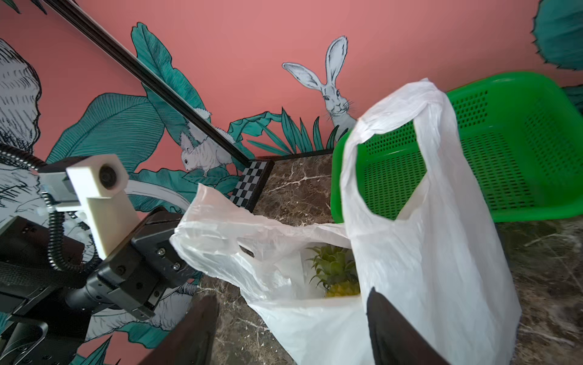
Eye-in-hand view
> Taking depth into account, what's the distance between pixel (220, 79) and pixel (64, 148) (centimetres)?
45.1
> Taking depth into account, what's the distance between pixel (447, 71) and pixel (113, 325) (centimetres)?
106.8
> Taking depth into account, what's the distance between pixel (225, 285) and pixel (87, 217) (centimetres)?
56.1
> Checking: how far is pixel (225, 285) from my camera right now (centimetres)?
67.8
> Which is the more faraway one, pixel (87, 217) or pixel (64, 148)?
pixel (64, 148)
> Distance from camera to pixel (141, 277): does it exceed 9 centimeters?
yes
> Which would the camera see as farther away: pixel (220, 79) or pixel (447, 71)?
pixel (220, 79)
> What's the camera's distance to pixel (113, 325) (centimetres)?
61.9
